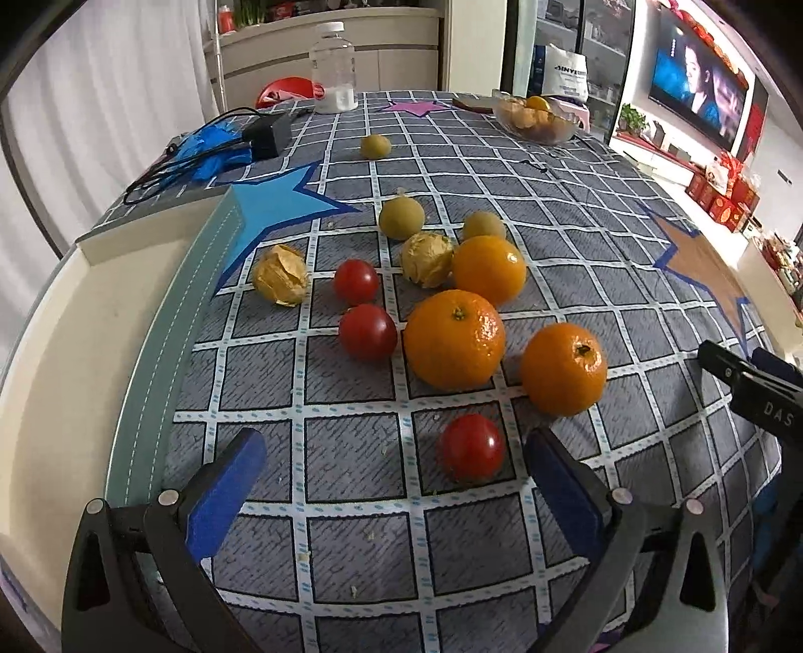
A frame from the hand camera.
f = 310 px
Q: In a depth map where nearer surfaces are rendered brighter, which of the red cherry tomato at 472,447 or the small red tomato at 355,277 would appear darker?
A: the small red tomato
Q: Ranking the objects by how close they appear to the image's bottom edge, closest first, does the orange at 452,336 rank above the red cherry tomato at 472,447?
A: no
